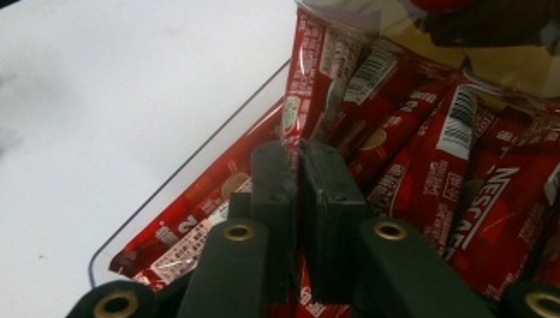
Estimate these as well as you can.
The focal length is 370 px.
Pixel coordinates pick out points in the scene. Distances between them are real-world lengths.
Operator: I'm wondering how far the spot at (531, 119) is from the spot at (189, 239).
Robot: About 12.6 cm.
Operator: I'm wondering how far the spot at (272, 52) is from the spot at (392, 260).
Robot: About 25.3 cm.
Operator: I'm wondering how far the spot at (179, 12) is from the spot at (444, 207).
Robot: About 31.3 cm.
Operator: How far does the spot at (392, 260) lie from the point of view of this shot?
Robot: The camera is 6.4 cm from the spot at (392, 260).
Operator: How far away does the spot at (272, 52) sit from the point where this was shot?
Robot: 29.4 cm, roughly.
